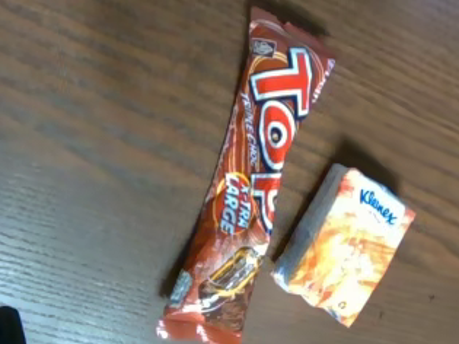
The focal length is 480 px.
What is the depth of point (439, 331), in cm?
31.5
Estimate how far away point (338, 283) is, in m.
0.248
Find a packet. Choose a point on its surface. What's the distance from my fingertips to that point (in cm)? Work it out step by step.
Where the fingertips would meet: pixel (240, 337), depth: about 9.5 cm
Packet: pixel (289, 66), depth: about 22.3 cm
Forward = object depth - fingertip depth = 22.3 - 9.5 = 12.8 cm
Right of the fingertips: about 2.1 cm
Down from the fingertips: about -8.3 cm
Distance = sqrt(forward^2 + right^2 + down^2) = sqrt(12.8^2 + 2.1^2 + (-8.3)^2) = 15.4 cm
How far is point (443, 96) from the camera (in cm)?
29.1
